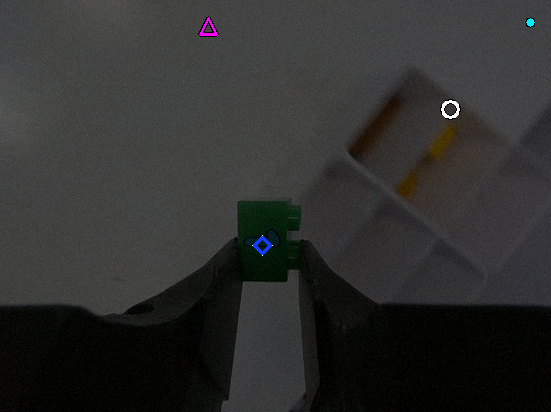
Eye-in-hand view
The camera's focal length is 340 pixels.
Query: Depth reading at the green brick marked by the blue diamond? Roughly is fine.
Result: The green brick marked by the blue diamond sits about 138 mm away.
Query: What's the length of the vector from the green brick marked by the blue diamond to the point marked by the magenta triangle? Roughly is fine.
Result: Around 219 mm, point to point.
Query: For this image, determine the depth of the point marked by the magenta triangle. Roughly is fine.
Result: Roughly 275 mm from the viewpoint.
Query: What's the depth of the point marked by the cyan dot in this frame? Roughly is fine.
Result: It's roughly 378 mm from the lens.
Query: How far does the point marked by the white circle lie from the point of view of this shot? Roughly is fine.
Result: I'd say 265 mm.
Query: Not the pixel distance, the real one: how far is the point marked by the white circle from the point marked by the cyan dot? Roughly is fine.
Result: Around 228 mm.
